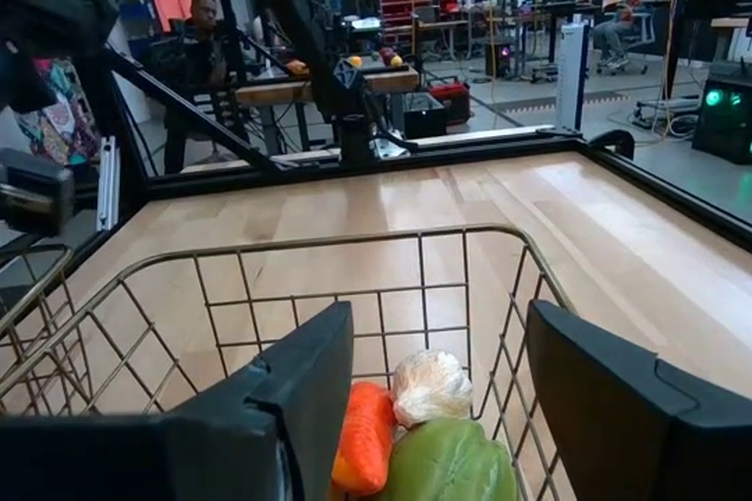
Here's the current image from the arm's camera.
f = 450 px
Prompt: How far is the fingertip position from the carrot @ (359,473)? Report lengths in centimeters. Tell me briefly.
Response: The separation between the fingertips and the carrot @ (359,473) measures 9.0 cm.

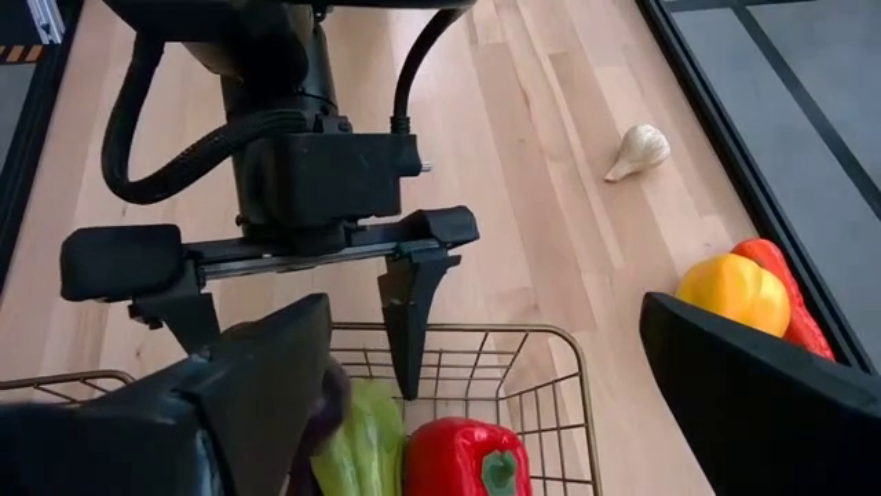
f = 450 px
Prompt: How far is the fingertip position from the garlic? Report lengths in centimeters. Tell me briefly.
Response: The separation between the fingertips and the garlic measures 40.2 cm.

